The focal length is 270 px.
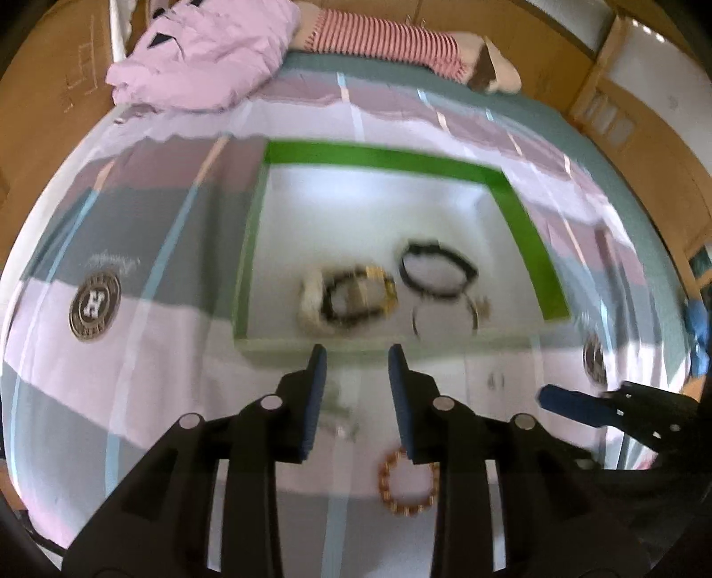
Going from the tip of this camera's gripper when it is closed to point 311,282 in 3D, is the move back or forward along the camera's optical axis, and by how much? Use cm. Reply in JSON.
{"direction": "forward", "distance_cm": 6.9}

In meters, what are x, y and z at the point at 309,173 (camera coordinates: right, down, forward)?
(-0.050, -0.118, 0.275)

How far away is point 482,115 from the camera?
539 millimetres

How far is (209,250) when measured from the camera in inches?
9.48

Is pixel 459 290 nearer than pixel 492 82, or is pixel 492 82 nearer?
pixel 459 290

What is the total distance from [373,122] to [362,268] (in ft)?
1.023

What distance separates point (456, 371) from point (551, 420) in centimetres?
13.9

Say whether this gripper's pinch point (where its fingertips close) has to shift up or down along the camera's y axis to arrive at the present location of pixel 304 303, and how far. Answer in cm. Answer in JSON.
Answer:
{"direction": "up", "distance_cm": 2.0}

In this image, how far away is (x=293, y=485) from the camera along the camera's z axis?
15.9 centimetres

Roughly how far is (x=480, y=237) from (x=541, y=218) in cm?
15.3

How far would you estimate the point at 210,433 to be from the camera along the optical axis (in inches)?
2.47

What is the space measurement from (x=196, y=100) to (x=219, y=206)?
27.4cm

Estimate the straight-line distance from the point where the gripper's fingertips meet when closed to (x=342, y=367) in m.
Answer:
0.082

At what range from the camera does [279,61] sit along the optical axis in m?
0.468

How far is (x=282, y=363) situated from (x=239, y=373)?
44 millimetres

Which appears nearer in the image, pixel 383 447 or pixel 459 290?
pixel 383 447

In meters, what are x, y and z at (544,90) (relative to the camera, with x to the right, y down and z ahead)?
(0.999, -1.021, 0.918)

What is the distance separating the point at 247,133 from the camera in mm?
347

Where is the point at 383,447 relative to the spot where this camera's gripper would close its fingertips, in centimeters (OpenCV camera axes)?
(2.2, 9.4, 5.5)

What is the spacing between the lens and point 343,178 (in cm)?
28.7

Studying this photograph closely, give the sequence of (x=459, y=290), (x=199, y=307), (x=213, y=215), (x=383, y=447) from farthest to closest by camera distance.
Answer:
(x=213, y=215), (x=459, y=290), (x=199, y=307), (x=383, y=447)

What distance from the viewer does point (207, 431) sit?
0.204ft

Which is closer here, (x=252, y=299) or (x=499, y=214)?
(x=252, y=299)

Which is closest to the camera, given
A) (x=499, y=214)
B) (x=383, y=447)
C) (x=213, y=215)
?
(x=383, y=447)

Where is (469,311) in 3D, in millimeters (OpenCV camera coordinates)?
(113, 29, 257)

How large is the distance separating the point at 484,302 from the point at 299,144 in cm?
24.8

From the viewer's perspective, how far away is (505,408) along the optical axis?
214 millimetres
